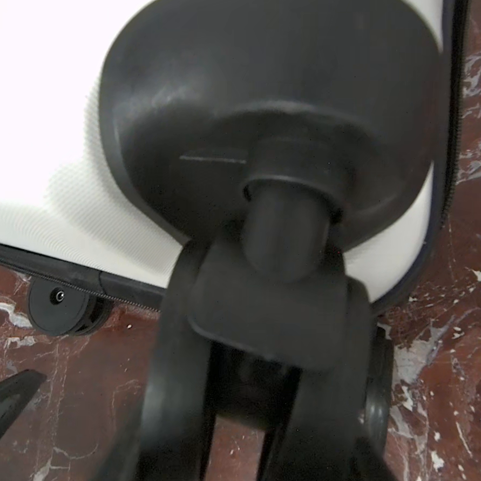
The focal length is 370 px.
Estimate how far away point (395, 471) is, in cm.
22.0
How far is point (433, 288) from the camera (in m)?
0.248
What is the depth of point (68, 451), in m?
0.292
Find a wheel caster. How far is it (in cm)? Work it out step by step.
Position in the image: (67, 311)
Opposite edges: (27, 301), (103, 322)
Apparent span = √((103 − 27)² + (322 − 301)²) = 79 px
Real span ≈ 6.5 cm
Depth = focal length × real span / apparent span = 370 × 6.5 / 79 = 30.4 cm
